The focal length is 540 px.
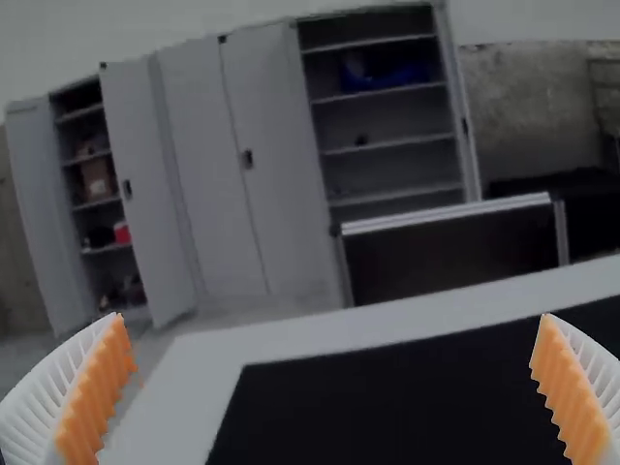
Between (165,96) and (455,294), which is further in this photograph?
(165,96)

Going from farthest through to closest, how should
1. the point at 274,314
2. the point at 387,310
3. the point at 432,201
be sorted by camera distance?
the point at 432,201 → the point at 274,314 → the point at 387,310

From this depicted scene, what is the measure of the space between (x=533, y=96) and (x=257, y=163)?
89.95 inches

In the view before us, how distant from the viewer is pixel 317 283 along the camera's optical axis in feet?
12.58

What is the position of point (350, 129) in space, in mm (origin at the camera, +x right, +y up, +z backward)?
(90, 834, -3894)

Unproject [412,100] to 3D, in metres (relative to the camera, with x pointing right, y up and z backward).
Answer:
(0.548, 1.048, -3.808)

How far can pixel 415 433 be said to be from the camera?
26.06 inches

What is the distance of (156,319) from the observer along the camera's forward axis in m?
3.52

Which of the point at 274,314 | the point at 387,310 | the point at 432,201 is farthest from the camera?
the point at 432,201

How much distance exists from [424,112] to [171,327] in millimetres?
2429

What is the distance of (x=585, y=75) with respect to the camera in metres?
3.90

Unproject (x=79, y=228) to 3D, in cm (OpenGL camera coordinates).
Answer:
(-211.0, 11.3, -389.9)

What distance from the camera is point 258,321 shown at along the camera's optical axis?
3.51m

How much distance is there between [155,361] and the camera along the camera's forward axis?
309.1 cm

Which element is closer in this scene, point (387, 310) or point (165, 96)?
point (387, 310)

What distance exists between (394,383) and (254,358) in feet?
1.08

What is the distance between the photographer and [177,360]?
3.521 feet

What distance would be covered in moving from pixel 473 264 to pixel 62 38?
3.85 metres

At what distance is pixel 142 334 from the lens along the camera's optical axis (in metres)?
3.62

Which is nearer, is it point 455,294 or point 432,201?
point 455,294

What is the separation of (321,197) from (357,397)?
2.93 m

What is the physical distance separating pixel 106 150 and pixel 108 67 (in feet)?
2.65

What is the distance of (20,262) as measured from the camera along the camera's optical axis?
3712 mm
